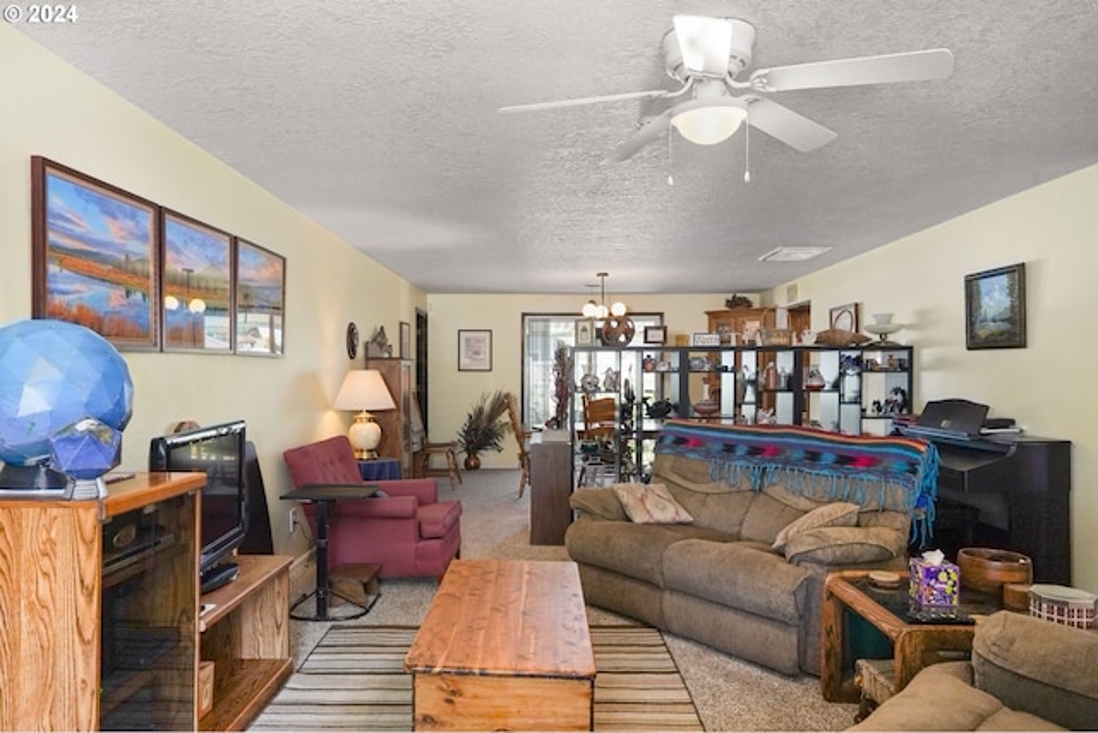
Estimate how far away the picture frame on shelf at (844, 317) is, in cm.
600.8
